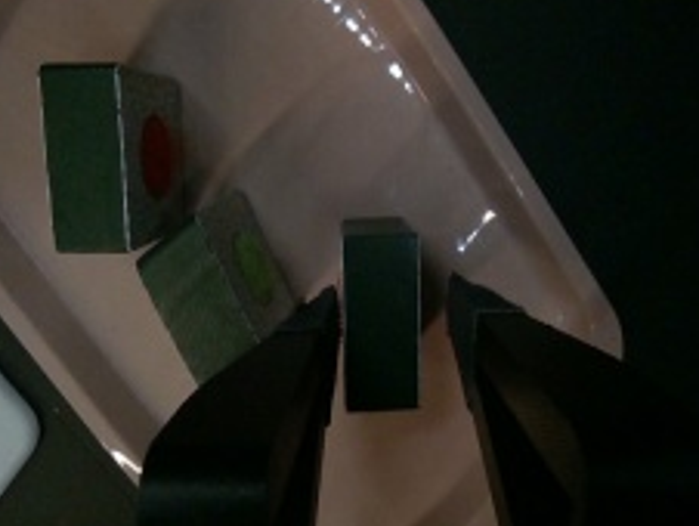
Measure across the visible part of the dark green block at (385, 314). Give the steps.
Actual size: about 2.0 cm
Edges: (344, 314), (419, 314)
Size in the image = 419 - 344 = 75 px
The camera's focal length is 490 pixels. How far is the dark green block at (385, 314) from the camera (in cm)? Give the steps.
Distance = focal length * actual size / size in the image = 490 * 2.0 / 75 = 13.1 cm
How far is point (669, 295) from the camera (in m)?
0.170
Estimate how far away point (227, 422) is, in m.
0.080
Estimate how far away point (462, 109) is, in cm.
15.3
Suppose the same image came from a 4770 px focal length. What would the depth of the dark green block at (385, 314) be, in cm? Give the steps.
Distance = focal length * actual size / size in the image = 4770 * 2.0 / 75 = 127.2 cm
